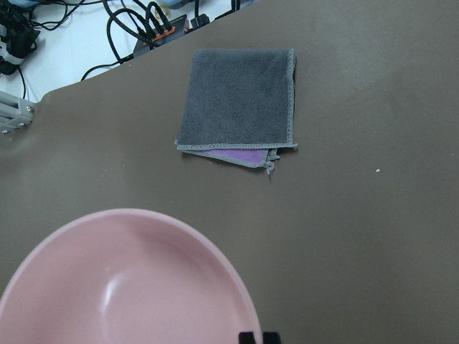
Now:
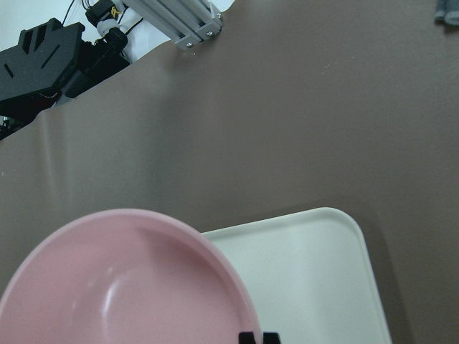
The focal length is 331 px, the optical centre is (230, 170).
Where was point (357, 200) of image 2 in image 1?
hidden
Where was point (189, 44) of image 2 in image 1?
[4, 131]
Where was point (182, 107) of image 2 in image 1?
out of view
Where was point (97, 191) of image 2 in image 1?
out of view
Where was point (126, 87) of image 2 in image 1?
out of view
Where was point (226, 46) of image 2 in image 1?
[36, 137]
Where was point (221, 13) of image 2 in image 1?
[32, 105]
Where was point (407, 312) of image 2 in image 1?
out of view
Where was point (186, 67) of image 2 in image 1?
[5, 149]
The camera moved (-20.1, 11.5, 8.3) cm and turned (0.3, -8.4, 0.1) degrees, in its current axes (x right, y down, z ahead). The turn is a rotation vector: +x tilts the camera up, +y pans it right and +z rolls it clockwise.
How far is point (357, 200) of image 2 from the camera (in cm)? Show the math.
Same point in image 1: hidden, so can't triangulate
Depth by eye ≈ 32.4 cm
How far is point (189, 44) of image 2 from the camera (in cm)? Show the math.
Same point in image 1: (4, 131)
Lens distortion: small
With the camera's turn undone = (4, 131) rotated by (-0.3, 8.4, -0.1) degrees = (69, 136)
Shift in x = 69 - 189 = -120 px
Pixels from centre = 69 - 230 = -161 px
Depth = (focal length * move right - pixels from centre * move ahead) / shift = (331 * (-20.1) - (-161) * 8.3) / (-120) = (-6653.1 - (-1336.3)) / (-120) = -5316.8 / (-120) = 44.3 cm
